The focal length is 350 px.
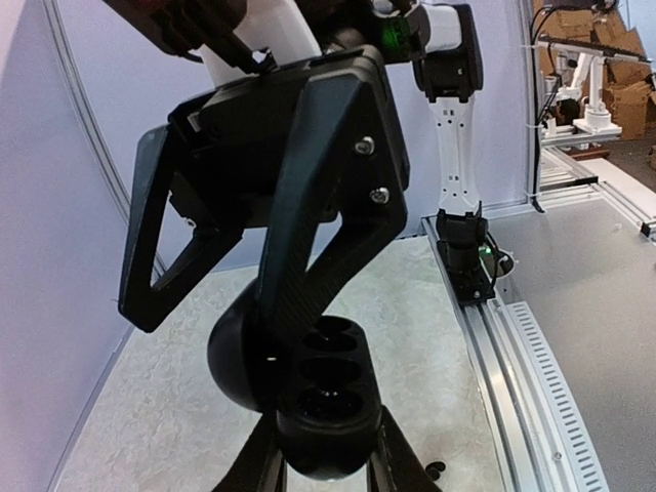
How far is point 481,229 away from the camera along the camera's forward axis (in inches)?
21.58

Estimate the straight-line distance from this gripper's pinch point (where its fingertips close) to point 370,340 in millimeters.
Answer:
484

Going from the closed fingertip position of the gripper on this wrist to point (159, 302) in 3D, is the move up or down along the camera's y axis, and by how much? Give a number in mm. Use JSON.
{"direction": "up", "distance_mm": 30}

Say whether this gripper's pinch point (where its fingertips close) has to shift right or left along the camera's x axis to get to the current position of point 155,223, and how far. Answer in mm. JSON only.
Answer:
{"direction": "left", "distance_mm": 61}

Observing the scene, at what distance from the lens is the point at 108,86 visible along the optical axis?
0.668 meters

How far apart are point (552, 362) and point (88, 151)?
104.9cm

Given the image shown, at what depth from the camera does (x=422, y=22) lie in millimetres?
209

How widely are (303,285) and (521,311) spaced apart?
1.811 feet

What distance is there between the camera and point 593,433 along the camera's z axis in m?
0.305

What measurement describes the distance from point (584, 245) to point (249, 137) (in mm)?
738

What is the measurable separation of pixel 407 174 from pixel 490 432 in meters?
0.397

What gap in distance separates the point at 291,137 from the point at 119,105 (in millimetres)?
828

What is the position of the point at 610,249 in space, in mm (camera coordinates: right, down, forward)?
(593, 19, 557)

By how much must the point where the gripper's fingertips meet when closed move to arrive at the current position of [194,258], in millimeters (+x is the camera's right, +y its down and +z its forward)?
(-54, -45, 43)

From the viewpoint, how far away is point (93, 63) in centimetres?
63.3

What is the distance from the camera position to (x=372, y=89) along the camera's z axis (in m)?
0.093

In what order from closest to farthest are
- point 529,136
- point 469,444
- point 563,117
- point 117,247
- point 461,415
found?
point 469,444
point 461,415
point 529,136
point 117,247
point 563,117

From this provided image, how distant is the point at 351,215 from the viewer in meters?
0.123

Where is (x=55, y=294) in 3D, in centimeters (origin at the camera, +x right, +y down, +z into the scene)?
(-54.4, 11.0, 55.6)

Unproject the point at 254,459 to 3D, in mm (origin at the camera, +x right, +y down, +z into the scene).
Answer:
(-15, 48, 66)

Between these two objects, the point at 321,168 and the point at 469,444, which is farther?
the point at 469,444

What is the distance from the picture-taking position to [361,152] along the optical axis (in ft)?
0.336

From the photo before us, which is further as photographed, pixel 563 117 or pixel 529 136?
pixel 563 117

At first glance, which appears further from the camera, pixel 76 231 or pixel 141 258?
pixel 76 231

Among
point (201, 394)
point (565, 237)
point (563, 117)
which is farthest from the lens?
point (563, 117)

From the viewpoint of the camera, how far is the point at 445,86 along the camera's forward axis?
16.99 inches

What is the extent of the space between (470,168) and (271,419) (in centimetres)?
50.6
